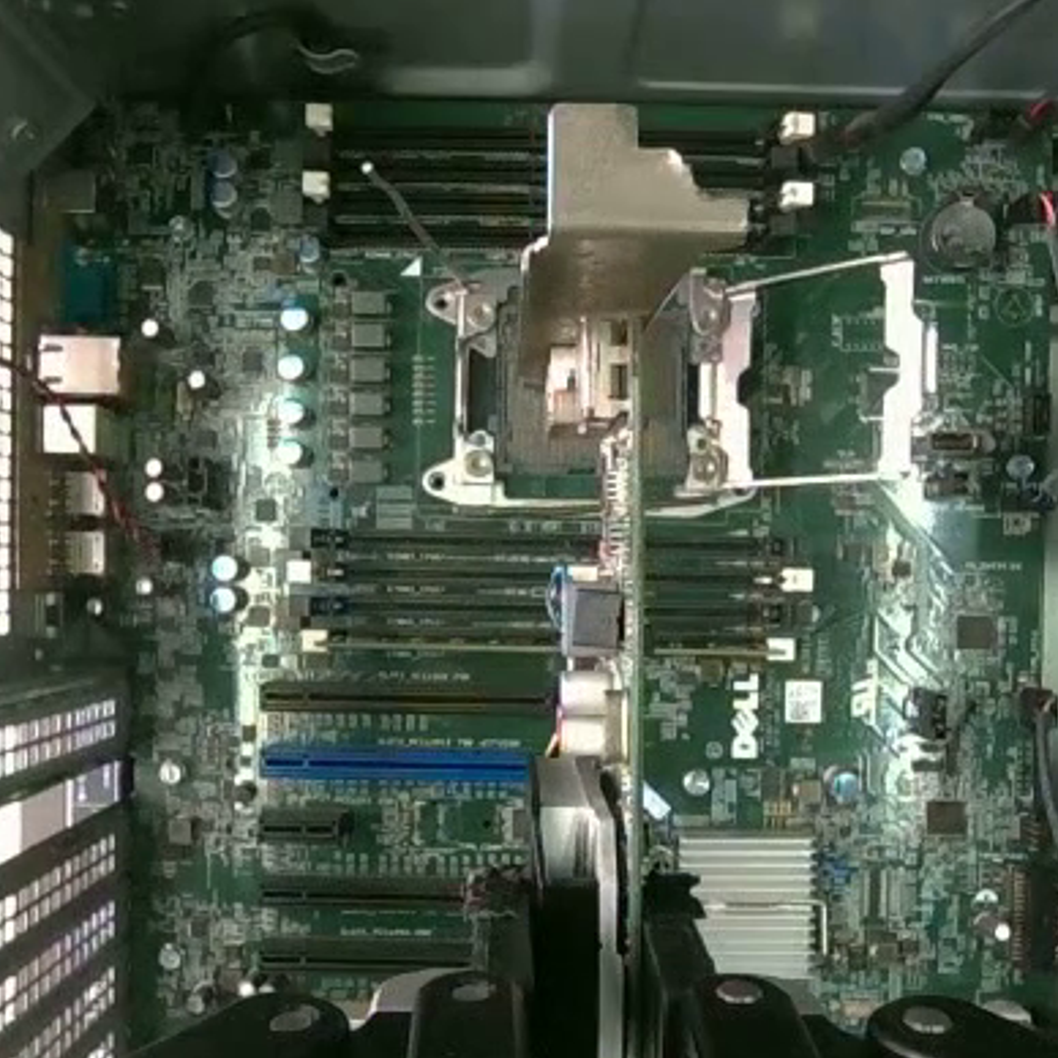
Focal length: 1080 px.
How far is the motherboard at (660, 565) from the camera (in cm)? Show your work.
True size ≈ 29.8 cm
Endpoints: (68, 573), (1039, 561)
Apparent size = √((1039 - 68)² + (573 - 561)²) = 971 px
Depth = focal length · true size / apparent size = 1080 · 29.8 / 971 = 33.1 cm
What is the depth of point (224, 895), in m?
0.338
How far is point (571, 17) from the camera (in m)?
0.291
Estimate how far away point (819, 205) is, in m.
0.332
